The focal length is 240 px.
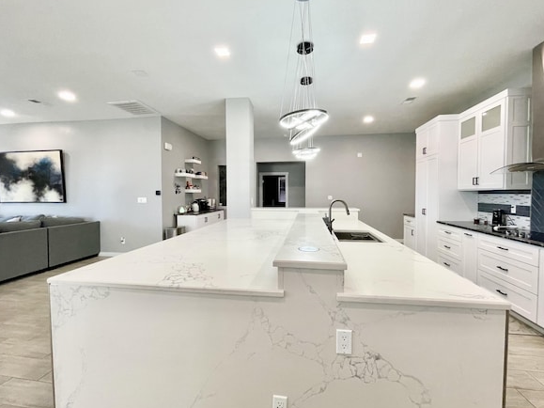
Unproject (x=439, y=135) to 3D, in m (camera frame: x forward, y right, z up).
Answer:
(3.78, 2.66, 1.08)

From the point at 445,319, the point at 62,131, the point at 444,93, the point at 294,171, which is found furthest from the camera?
the point at 294,171

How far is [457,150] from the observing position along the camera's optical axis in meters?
3.71

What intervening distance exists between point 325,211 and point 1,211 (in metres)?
7.23

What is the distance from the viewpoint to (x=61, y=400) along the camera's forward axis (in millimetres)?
1336

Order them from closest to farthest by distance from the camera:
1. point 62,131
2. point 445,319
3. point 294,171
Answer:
1. point 445,319
2. point 62,131
3. point 294,171

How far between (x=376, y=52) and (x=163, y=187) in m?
4.36

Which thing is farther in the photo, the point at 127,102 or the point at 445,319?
the point at 127,102

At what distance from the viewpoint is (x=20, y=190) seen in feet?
18.0

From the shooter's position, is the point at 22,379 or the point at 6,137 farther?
the point at 6,137

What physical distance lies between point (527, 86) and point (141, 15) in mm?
4400

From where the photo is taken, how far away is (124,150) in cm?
513

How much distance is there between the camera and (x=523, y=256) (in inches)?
90.7

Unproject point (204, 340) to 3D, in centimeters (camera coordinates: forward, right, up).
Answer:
(120, -33, -67)

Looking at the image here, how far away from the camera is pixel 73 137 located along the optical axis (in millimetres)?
5311

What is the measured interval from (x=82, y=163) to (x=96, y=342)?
5375mm

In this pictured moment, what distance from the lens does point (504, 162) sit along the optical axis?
2854mm

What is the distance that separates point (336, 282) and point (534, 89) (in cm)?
313

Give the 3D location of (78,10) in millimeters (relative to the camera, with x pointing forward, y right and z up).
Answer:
(2076, -1636, 1637)

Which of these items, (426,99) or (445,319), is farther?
(426,99)

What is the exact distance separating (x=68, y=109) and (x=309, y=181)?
532 centimetres

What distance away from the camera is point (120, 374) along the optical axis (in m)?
1.27

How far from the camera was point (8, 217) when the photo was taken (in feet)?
17.8
